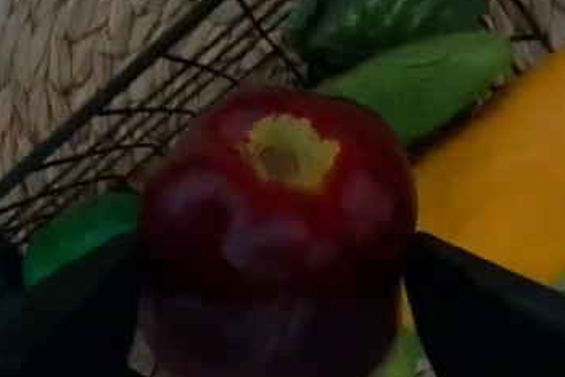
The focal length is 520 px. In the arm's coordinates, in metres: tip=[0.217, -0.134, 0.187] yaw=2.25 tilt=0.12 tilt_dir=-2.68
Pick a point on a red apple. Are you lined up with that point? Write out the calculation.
Red apple: at (274, 252)
Going straight down, the gripper lands at: (278, 258)
Error right in the picture ≈ -0.003 m
Error up in the picture ≈ 0.008 m
Picture right, in the arm's axes = (cos(yaw), sin(yaw)) = (cos(2.25), sin(2.25)) = (-0.628, 0.778)
Picture up, in the arm's axes = (-sin(yaw), cos(yaw)) = (-0.778, -0.628)
Move = error right × picture right + error up × picture up = -0.003 × (-0.628, 0.778) + 0.008 × (-0.778, -0.628) = (-0.004, -0.007) m
New position = tip + move = (0.217, -0.134) + (-0.004, -0.007) = (0.213, -0.141) m
Distance to move = √((-0.004)² + (-0.007)²) = 0.008 m
Lined up (within 0.02 m)? 0.008 < 0.02, so yes
